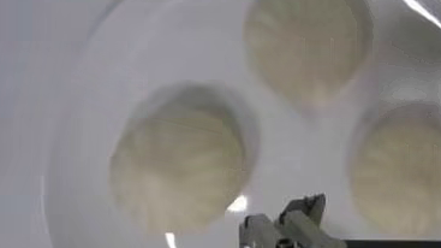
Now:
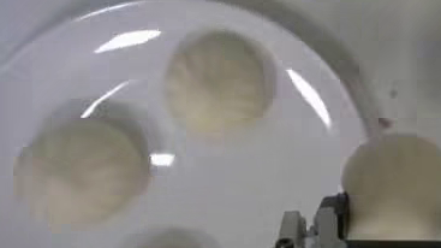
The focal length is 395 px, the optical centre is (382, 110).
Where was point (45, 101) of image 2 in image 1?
[121, 99]
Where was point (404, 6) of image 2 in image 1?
out of view
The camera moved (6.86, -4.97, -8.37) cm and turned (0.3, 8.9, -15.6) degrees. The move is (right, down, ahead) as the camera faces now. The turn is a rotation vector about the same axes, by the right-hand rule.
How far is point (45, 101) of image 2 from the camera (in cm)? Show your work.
Same point in image 1: (121, 99)
Lens distortion: too large to triangulate
Depth ≈ 31.0 cm
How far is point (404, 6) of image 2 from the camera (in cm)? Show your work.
Same point in image 1: out of view, so can't triangulate
Depth ≈ 40.9 cm
